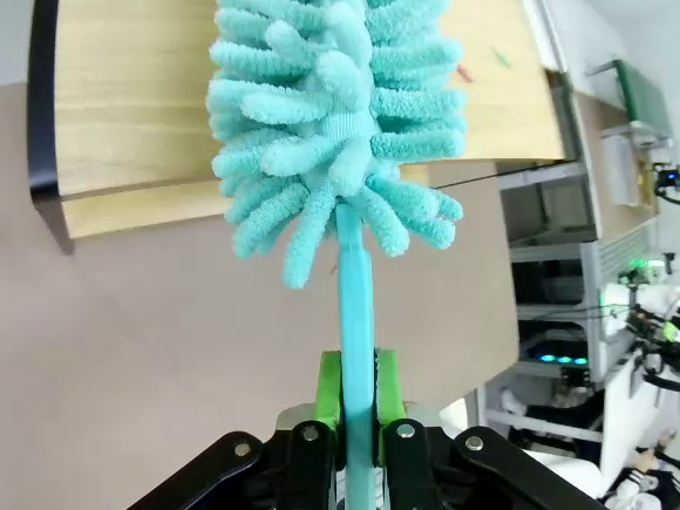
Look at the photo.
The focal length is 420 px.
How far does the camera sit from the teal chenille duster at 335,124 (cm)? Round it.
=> 10
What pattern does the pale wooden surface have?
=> Fine, light wood grain
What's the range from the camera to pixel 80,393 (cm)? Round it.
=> 40
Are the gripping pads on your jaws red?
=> No, the pads on my jaws are bright green.
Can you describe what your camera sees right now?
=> My gripper is holding a teal duster with soft, finger-like strands by its handle. Behind it are a light wooden surface with a dark edge and a plain brownish-beige area. On the right, there is a cluttered room with metal shelving, cables and some small green and blue lights.
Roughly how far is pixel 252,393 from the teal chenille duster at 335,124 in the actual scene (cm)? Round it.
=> 49
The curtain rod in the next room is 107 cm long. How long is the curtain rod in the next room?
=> 107 cm
